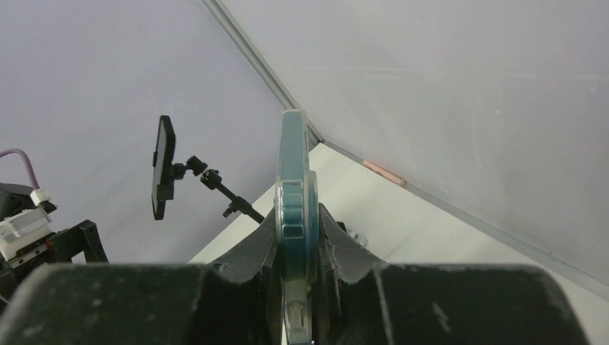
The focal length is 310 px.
Of the point at <586, 139> and the point at <344, 97>, the lower depth value goes to the point at <586, 139>.
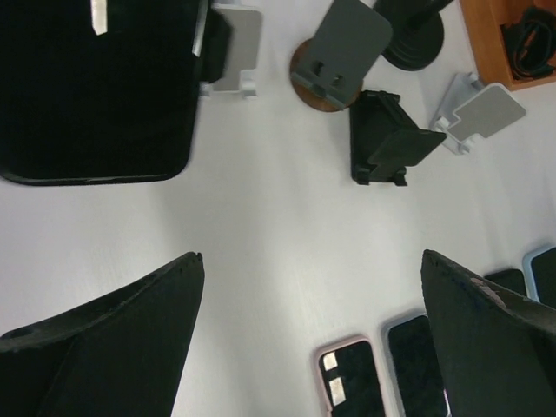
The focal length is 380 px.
Of the point at <348, 254> and the point at <482, 327>, the lower depth value goes to the point at <482, 327>.
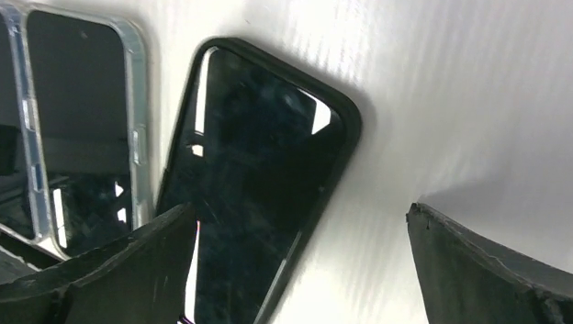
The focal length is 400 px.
Of the point at <95, 72> and the point at <188, 210>, the lower depth value goes to the point at <188, 210>.
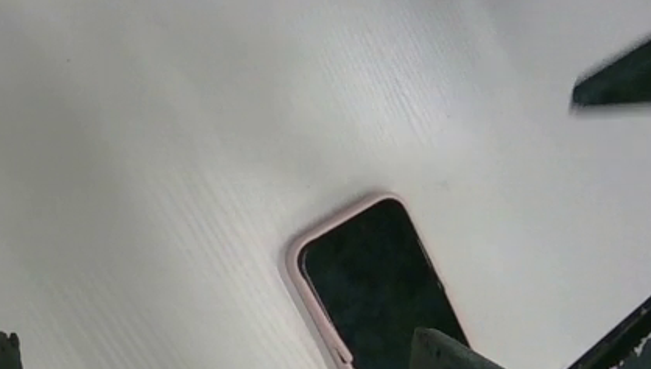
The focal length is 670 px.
Of the point at <209, 327> and the point at <647, 24>, the lower depth value goes to the point at <209, 327>.
